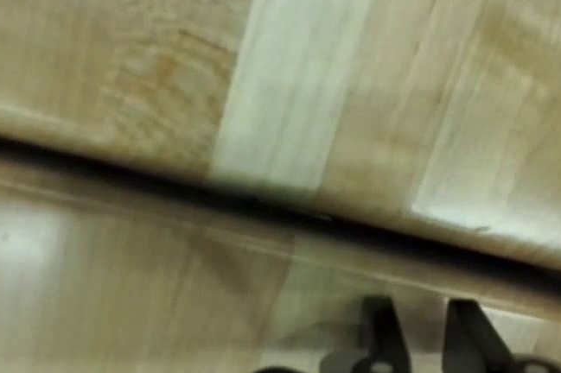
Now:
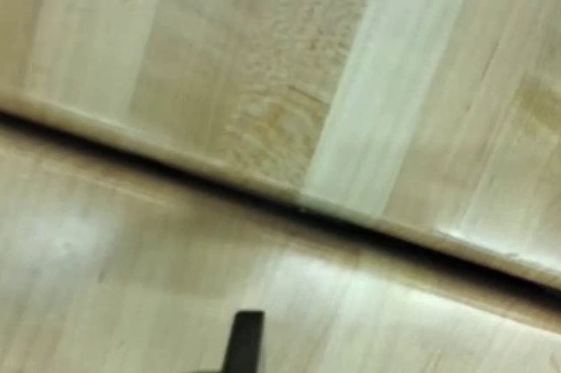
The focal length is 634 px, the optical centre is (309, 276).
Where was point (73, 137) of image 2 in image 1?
out of view
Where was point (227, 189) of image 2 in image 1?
[117, 171]
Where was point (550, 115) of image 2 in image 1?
[519, 51]
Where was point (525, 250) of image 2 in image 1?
[499, 222]
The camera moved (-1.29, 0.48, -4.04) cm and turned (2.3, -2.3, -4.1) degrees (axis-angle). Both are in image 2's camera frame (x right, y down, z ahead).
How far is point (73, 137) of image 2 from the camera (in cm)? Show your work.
Same point in image 1: out of view, so can't triangulate
Depth by eye: about 18.1 cm
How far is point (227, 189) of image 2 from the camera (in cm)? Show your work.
Same point in image 1: (117, 171)
Lens distortion: small
With the camera's turn undone = (117, 171) rotated by (-2.3, 2.3, 4.1) degrees = (152, 186)
Disparity in x = 152 - 227 = -75 px
Pixels from centre = 152 - 309 = -157 px
Depth = (focal length * move right - pixels from centre * move ahead) / disparity = (634 * (-1.29) - (-157) * (-4.04)) / (-75) = (-817.86 - 634.28) / (-75) = -1452.14 / (-75) = 19.4 cm
